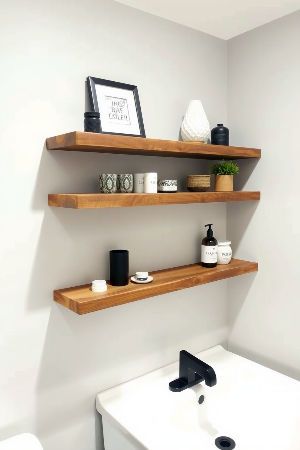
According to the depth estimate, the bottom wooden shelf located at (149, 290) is 1.92 m from the camera.
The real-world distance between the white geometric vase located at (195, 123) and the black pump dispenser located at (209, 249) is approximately 0.54 m.
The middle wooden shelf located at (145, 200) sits 1.86 m from the camera.
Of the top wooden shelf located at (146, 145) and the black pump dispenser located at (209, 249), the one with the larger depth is the black pump dispenser.
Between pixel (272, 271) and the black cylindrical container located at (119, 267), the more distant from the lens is pixel (272, 271).
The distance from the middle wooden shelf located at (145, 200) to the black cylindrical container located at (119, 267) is 0.28 m.
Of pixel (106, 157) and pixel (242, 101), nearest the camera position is pixel (106, 157).
